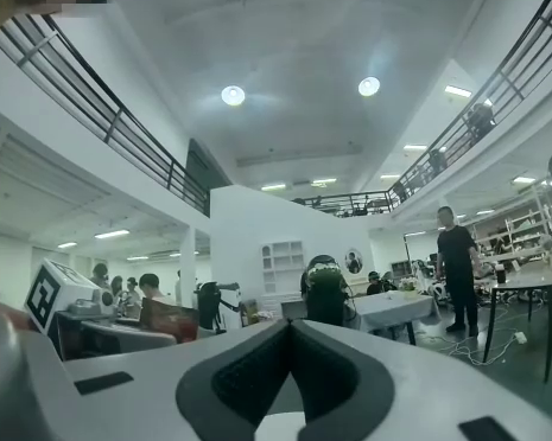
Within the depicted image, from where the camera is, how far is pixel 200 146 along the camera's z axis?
5.623 m

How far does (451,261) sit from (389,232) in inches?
249.18

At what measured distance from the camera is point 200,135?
5.256 meters

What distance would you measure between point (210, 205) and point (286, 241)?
2504 millimetres

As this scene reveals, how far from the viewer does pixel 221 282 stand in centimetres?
435.3

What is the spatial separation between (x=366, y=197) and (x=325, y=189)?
267.3 centimetres

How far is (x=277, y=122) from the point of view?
5.752 meters

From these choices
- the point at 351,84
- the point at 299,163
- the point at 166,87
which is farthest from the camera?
the point at 299,163

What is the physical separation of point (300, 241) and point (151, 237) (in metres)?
4.363

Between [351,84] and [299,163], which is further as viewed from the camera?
[299,163]

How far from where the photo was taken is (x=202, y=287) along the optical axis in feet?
8.263

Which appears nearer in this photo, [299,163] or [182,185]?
[182,185]

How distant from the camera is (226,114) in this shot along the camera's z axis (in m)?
5.122

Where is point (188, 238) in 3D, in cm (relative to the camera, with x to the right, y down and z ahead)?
(-204.8, 41.2, 397.3)

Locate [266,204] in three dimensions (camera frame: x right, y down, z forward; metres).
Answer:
(-0.266, -0.446, 4.983)

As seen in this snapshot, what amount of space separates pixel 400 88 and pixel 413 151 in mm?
3684

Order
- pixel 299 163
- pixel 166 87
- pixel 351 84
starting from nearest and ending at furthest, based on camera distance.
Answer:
pixel 166 87 < pixel 351 84 < pixel 299 163

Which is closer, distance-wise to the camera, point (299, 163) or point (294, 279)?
point (294, 279)

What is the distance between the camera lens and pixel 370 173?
8.395 meters

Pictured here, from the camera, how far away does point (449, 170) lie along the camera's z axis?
10.468 feet

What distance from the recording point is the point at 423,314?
47.21 inches

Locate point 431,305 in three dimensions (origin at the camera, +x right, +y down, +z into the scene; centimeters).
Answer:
(142.8, 77.2, 121.6)

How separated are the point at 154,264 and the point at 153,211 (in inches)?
176.51
